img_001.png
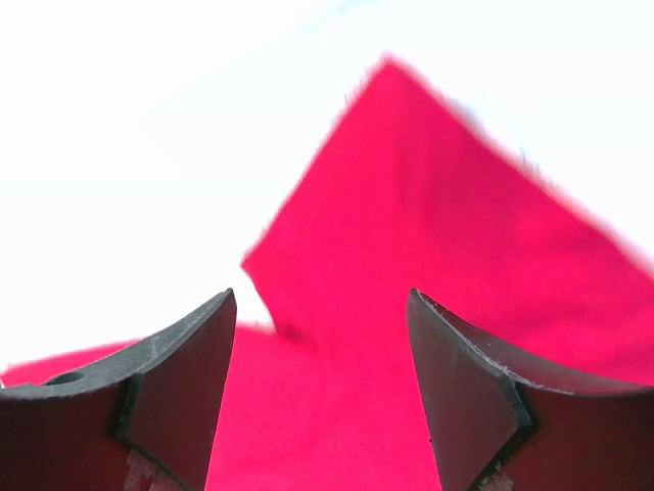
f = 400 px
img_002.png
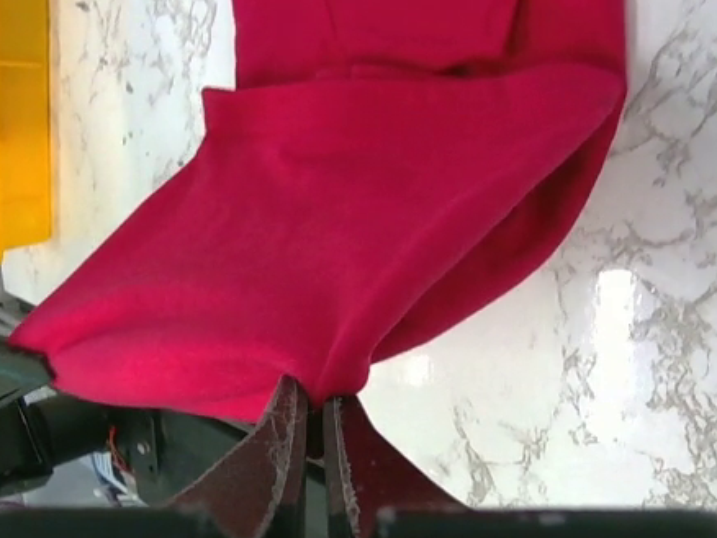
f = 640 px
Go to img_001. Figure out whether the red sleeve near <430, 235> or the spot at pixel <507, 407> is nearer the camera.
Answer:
the spot at pixel <507, 407>
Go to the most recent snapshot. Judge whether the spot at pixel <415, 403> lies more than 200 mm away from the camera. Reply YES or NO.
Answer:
YES
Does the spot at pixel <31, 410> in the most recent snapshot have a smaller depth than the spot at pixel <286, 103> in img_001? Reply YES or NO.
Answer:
NO
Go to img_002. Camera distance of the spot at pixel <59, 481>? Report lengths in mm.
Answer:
approx. 718 mm
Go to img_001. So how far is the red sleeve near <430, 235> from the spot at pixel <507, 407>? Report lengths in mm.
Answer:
approx. 165 mm
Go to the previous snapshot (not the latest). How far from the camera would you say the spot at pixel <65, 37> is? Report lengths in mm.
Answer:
approx. 357 mm
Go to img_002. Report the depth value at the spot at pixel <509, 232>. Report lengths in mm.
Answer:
approx. 243 mm
